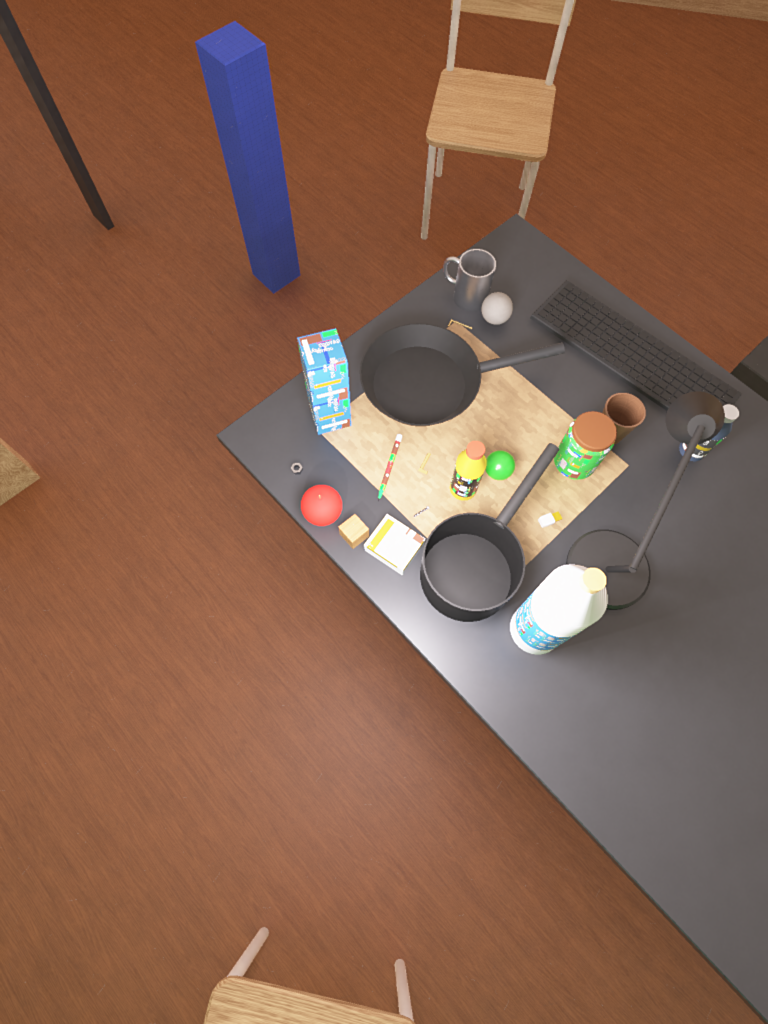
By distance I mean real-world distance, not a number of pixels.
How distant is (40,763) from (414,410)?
157.4 cm

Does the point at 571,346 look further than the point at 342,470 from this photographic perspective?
Yes

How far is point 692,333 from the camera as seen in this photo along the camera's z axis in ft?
8.157

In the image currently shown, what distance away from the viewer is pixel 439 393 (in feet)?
4.102

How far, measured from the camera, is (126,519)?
215.2 centimetres

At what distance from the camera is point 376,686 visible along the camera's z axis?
195.2 cm

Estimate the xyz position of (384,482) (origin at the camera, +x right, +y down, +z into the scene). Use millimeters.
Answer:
(1, -56, 1167)

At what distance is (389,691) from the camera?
6.386ft

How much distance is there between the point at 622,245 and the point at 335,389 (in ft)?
6.987

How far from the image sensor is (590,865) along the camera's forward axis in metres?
1.773

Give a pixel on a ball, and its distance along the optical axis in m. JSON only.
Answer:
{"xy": [500, 465], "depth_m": 1.136}

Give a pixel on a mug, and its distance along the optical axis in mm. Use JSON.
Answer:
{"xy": [468, 285], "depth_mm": 1267}

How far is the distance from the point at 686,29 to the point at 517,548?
11.895ft

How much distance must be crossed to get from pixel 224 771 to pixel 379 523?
1134 millimetres

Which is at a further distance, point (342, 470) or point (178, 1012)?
point (178, 1012)

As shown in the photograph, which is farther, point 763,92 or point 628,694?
point 763,92

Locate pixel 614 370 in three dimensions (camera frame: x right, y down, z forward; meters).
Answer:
(0.471, -0.289, 1.266)

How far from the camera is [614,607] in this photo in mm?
1078

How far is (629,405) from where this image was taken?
3.854 ft
